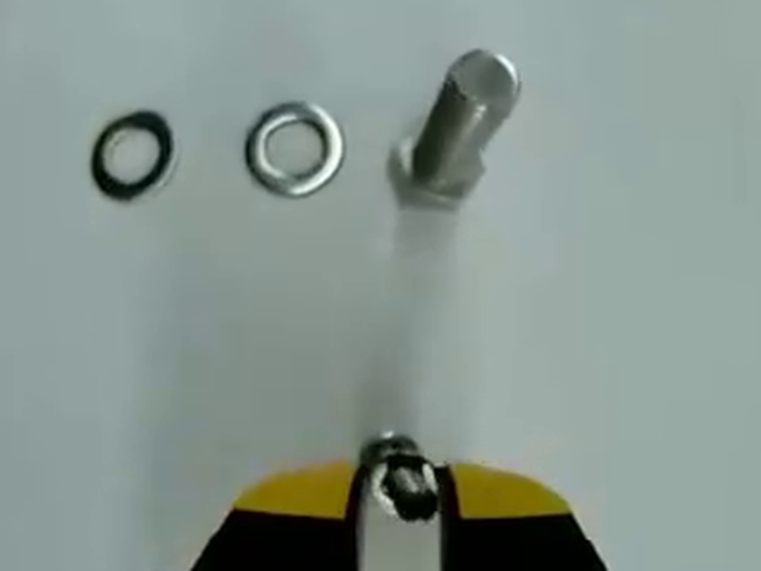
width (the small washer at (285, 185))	34 millimetres
